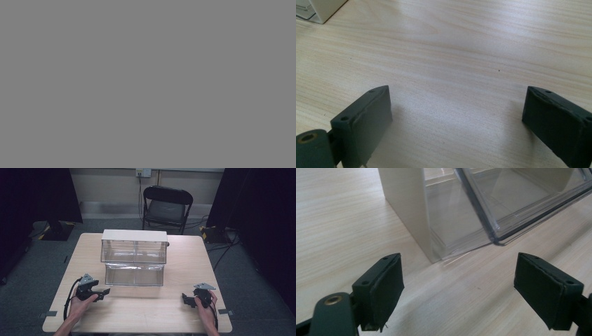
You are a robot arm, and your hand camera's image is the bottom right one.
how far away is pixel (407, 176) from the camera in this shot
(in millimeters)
Roughly 120 mm.

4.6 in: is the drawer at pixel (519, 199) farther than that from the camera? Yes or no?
yes

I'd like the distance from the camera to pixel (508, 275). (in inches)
Estimated at 6.2 in.

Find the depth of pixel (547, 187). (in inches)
Pixel (547, 187) sits about 10.6 in away.

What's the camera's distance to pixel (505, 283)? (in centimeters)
The depth is 15.2 cm.

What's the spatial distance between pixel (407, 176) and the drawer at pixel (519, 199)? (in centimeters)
Looks like 19.0 cm.

